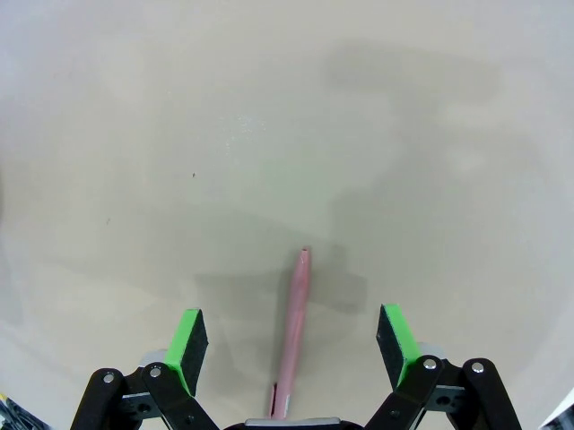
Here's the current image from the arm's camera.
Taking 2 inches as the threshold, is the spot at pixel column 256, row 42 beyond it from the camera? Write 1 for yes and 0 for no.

1

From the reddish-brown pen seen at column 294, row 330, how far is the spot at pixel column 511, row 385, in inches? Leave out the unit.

7

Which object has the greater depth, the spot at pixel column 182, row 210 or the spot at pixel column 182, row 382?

spot at pixel column 182, row 210

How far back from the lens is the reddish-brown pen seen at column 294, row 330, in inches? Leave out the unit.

7

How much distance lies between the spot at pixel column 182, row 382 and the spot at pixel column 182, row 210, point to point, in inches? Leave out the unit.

3

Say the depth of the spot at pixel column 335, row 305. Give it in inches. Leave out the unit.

6

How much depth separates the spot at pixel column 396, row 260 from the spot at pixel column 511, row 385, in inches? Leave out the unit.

1

